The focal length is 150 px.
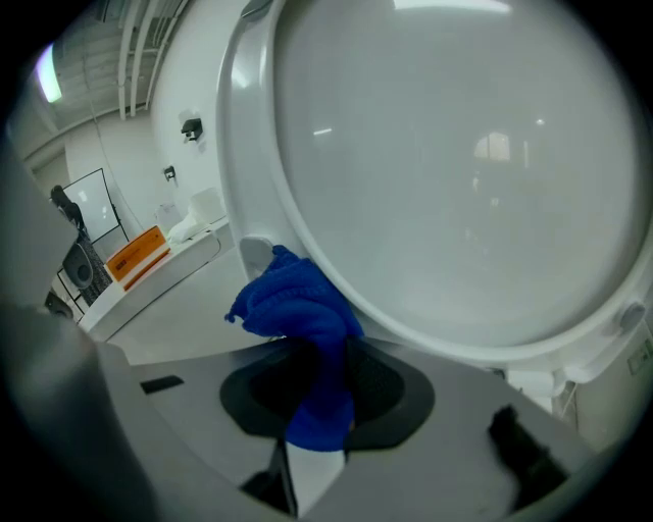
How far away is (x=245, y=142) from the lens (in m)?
0.081

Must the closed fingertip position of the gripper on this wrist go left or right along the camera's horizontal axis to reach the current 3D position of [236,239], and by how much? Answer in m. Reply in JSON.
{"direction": "left", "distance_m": 0.069}

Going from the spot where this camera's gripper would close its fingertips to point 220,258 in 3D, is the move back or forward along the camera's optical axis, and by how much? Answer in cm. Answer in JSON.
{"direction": "forward", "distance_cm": 25.1}

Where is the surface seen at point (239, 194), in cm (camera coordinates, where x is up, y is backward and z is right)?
(5.1, -10.1, -7.0)

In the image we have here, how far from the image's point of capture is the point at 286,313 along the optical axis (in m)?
0.096

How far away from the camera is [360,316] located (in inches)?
4.20

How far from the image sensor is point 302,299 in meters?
0.099

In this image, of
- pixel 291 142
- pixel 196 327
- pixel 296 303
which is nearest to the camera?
pixel 291 142

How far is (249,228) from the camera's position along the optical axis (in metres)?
0.111

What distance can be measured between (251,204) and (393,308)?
0.396 feet

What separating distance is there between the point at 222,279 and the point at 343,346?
41.2 cm

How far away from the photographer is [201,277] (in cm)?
31.8

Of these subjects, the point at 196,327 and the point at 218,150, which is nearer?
the point at 218,150

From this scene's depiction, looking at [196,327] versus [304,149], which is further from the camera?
[196,327]

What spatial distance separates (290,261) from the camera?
0.100 meters

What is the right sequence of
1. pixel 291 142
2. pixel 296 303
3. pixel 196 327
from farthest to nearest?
pixel 196 327 > pixel 296 303 > pixel 291 142

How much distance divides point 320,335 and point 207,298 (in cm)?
40.5

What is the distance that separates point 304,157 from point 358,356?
0.116m

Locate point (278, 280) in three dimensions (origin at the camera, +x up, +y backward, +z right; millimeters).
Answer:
(-12, -96, -34)

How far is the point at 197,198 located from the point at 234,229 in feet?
1.367

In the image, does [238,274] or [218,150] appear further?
[238,274]

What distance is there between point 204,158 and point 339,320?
1.219 metres

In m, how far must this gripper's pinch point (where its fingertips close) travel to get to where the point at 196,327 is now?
0.432

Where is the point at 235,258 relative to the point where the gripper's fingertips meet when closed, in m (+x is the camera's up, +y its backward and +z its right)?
(0.062, -0.289, -0.265)

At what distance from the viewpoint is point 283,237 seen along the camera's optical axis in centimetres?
10.1

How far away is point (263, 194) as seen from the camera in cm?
9.3

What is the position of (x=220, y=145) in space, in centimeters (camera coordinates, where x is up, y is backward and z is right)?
(8.5, -8.2, -8.0)
